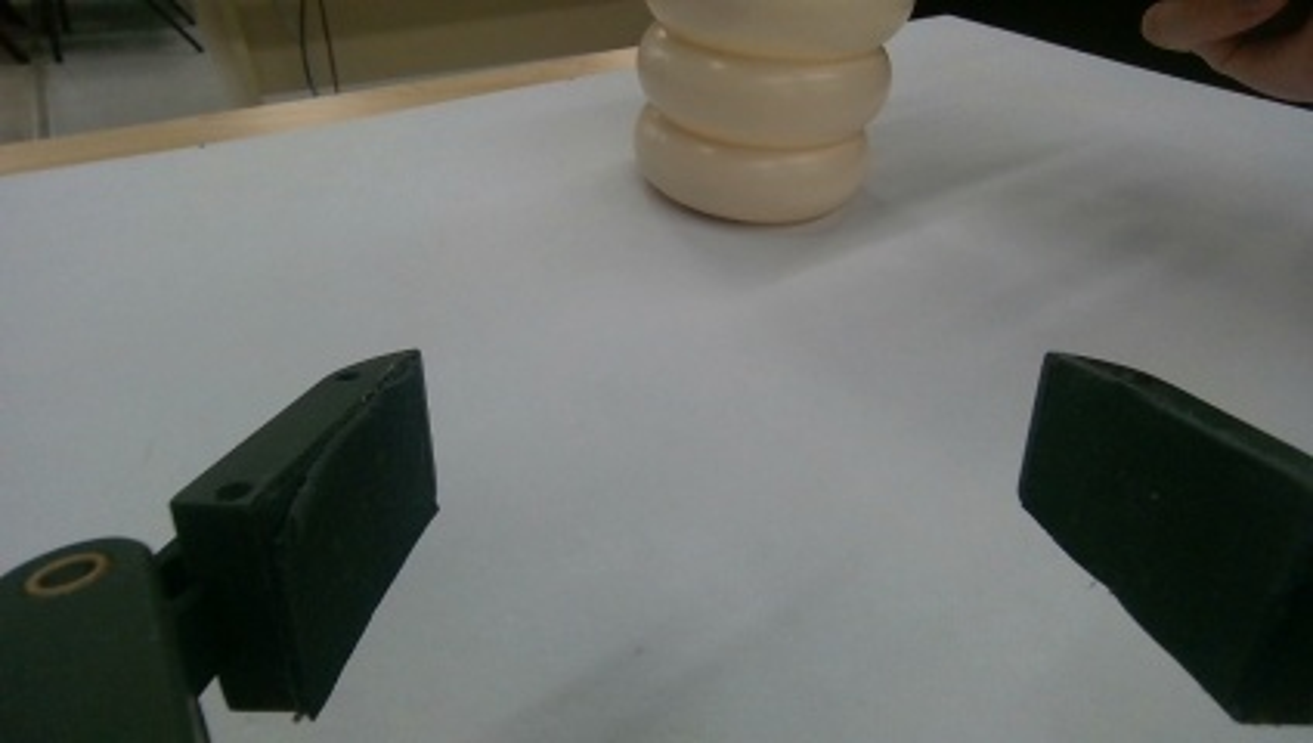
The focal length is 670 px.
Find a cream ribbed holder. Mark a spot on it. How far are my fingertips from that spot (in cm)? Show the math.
Where the fingertips would meet: at (714, 416), depth ≈ 11.4 cm
Cream ribbed holder: at (763, 69), depth ≈ 24.1 cm
Ahead = object depth - fingertip depth = 24.1 - 11.4 = 12.7 cm
Right of the fingertips ≈ 2.9 cm
Down from the fingertips ≈ -11.6 cm
Straight-line distance = √(ahead² + right² + down²) = √(12.7² + 2.9² + (-11.6)²) = 17.4 cm
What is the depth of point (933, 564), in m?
0.161
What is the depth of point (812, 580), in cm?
15.6
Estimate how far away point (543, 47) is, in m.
1.555
